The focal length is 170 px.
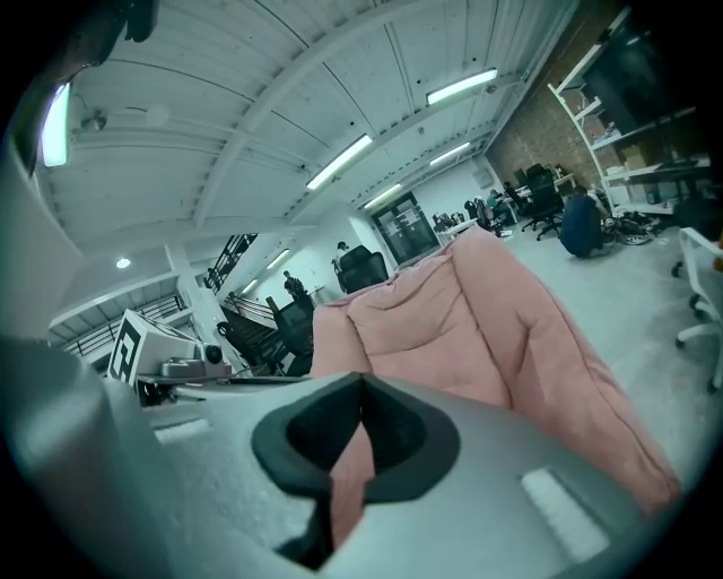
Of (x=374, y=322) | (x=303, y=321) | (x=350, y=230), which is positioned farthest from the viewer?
(x=350, y=230)

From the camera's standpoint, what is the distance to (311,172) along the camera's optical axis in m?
2.763

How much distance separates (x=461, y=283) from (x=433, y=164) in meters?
5.231

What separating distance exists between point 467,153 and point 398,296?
6134 millimetres

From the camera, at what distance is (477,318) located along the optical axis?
16.31 inches

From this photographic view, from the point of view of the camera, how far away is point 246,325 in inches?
179.33

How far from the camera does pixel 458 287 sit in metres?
0.464

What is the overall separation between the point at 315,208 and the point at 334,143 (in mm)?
2051

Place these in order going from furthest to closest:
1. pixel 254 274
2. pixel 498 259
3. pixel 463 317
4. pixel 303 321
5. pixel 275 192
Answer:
pixel 254 274, pixel 275 192, pixel 303 321, pixel 463 317, pixel 498 259

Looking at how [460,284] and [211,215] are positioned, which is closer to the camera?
[460,284]

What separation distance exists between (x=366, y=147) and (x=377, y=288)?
3.278 m

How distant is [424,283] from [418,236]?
15.184ft

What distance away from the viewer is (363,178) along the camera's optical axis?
3807mm

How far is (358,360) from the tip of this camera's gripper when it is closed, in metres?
0.440

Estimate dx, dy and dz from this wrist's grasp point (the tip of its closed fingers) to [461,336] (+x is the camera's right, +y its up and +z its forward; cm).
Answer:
(28.5, -7.7, 32.3)

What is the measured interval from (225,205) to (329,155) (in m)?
1.985

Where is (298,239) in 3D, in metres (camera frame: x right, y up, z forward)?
(-1.957, 1.570, 4.991)

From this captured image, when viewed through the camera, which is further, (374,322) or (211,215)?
(211,215)

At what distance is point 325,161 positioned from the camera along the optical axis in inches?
104.08

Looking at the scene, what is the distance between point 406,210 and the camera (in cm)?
461.6

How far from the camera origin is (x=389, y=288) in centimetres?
54.7

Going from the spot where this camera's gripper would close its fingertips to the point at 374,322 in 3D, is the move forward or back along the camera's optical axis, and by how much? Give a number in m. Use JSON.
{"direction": "forward", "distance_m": 0.431}

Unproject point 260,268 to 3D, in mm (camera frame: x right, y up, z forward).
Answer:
(-3294, 691, 5040)

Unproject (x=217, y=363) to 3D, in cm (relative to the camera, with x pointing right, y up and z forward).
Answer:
(-13.1, -6.7, 12.0)

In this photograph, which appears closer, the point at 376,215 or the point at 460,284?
the point at 460,284

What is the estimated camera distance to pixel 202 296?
114.18 inches

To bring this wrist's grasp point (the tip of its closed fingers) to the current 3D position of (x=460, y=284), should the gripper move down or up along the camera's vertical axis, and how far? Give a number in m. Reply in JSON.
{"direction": "up", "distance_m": 0.069}
